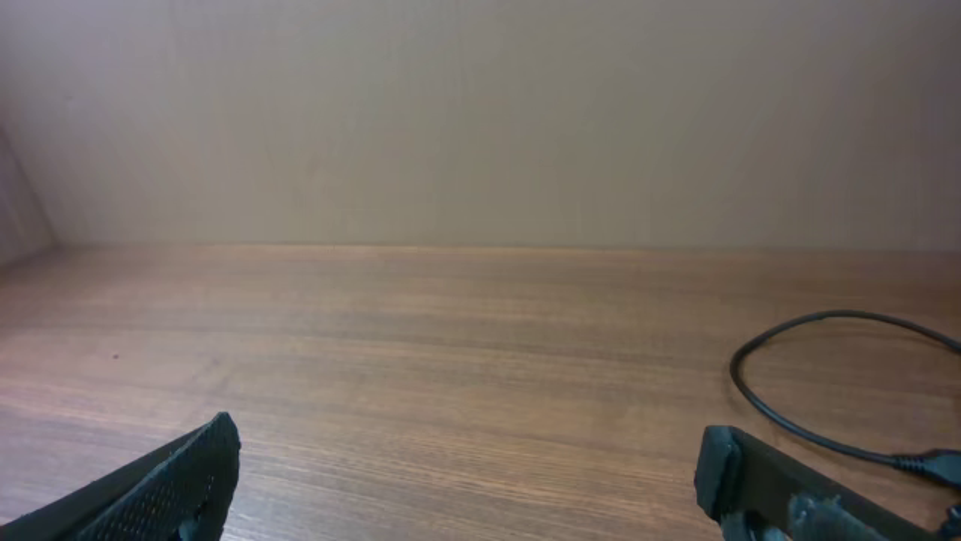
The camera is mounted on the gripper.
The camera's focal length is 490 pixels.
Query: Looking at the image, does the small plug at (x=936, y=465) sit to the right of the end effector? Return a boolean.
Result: true
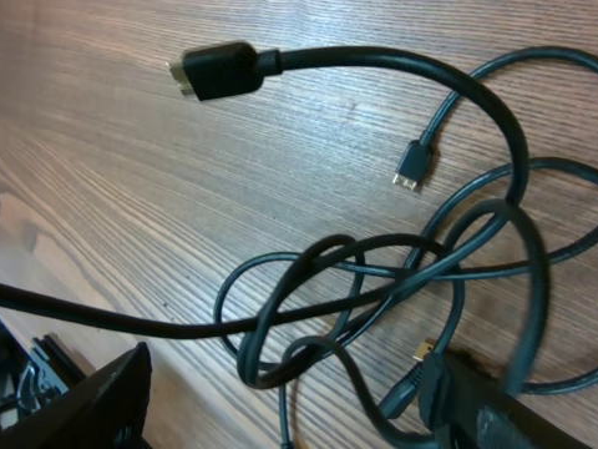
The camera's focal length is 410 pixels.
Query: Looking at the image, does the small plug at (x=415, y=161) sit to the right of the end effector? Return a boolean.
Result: true
